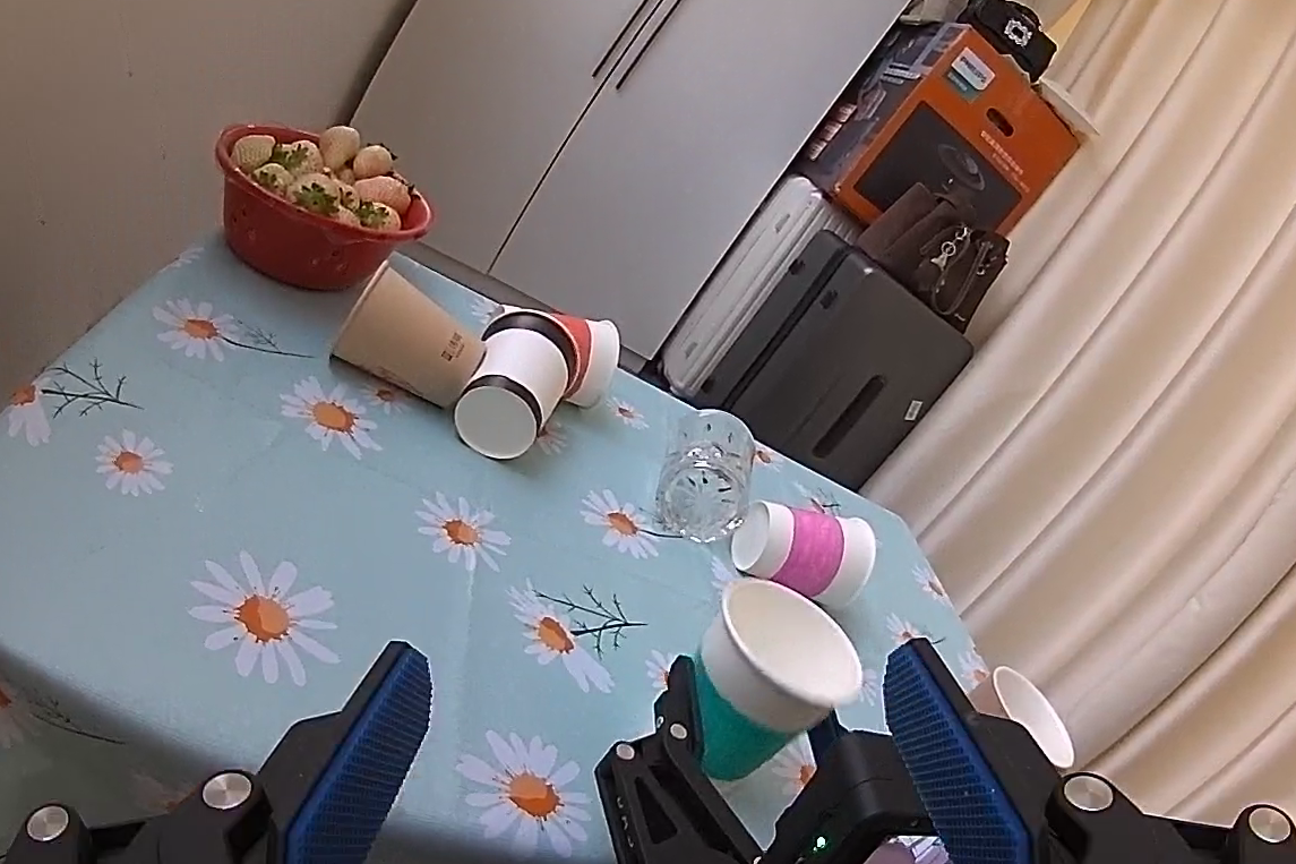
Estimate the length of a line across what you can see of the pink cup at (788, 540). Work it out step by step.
Real size ≈ 10.5 cm
Endpoints: (744, 522), (870, 574)
Apparent size = √((870 - 744)² + (574 - 522)²) = 136 px
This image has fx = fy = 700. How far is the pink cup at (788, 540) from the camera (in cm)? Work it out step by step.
Distance from the camera = focal length × real size / apparent size = 700 × 10.5 / 136 = 54.0 cm
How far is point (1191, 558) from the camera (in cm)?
85.2
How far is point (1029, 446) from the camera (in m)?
1.246
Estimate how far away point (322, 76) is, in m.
1.134
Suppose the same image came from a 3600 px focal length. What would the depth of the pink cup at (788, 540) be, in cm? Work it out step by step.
Distance from the camera = focal length × real size / apparent size = 3600 × 10.5 / 136 = 277.9 cm
